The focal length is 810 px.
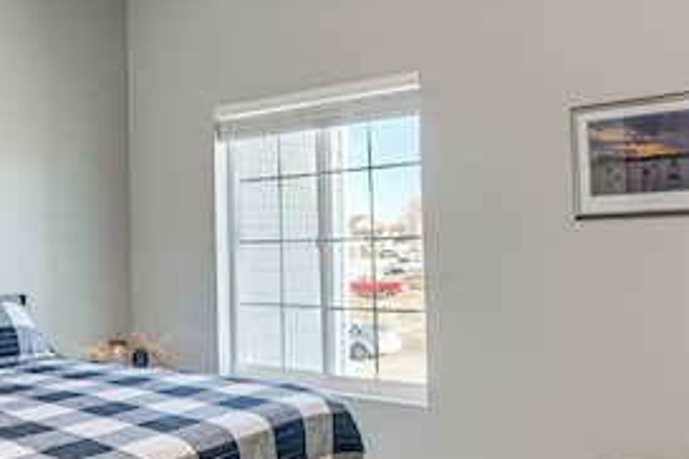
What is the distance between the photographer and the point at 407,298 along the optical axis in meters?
3.66

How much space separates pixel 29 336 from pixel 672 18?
3.04m

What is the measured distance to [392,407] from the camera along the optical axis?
362cm

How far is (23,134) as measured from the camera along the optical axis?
409cm

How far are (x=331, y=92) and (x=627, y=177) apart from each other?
4.56ft

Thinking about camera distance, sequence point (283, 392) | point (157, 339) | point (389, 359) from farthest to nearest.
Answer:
1. point (157, 339)
2. point (389, 359)
3. point (283, 392)

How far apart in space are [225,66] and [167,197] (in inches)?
31.8

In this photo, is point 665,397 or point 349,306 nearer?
point 665,397

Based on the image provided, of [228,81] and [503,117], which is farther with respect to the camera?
[228,81]

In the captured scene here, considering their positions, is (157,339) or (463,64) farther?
(157,339)

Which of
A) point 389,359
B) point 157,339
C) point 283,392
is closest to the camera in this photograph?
point 283,392

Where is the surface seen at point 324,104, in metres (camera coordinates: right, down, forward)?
(-0.10, -0.59, 3.81)

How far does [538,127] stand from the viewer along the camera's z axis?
319 cm

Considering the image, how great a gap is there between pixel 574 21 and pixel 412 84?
2.33ft

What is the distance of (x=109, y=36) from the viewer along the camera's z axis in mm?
4498

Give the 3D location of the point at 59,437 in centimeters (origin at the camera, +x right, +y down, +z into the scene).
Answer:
(-85, 62, 233)

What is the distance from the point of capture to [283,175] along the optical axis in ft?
13.5

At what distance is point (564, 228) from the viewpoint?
3.13 meters

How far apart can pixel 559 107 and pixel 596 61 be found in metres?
0.21

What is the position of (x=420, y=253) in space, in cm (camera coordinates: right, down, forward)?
(32, 10, 358)

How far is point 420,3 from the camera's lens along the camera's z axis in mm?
3484

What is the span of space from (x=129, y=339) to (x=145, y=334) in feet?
0.34

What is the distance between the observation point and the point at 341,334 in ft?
12.8
